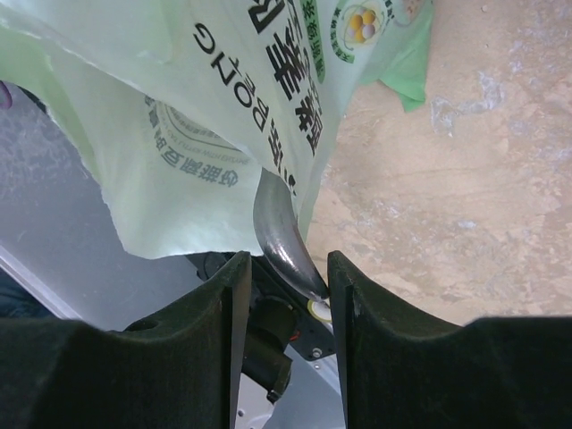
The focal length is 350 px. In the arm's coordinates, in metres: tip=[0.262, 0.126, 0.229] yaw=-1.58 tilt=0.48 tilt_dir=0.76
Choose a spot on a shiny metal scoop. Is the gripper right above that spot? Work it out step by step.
Shiny metal scoop: at (279, 237)
Spot straight below the gripper: (371, 119)
Error right in the picture ≈ 0.000 m
Error up in the picture ≈ 0.016 m, after correcting for the viewing angle (in raw pixels, the point is below the landing spot)
Picture right, in the arm's axes = (cos(yaw), sin(yaw)) = (cos(-1.58), sin(-1.58)) = (-0.009, -1.000)
Picture up, in the arm's axes = (-sin(yaw), cos(yaw)) = (1.000, -0.009)
Move = error right × picture right + error up × picture up = 0.000 × (-0.009, -1.000) + 0.016 × (1.000, -0.009) = (0.016, 0.000) m
Target = tip + move = (0.262, 0.126) + (0.016, 0.000) = (0.278, 0.126) m
Distance to move = √(0.016² + 0.000²) = 0.016 m
Lined up (within 0.02 m)? 0.016 < 0.02, so yes
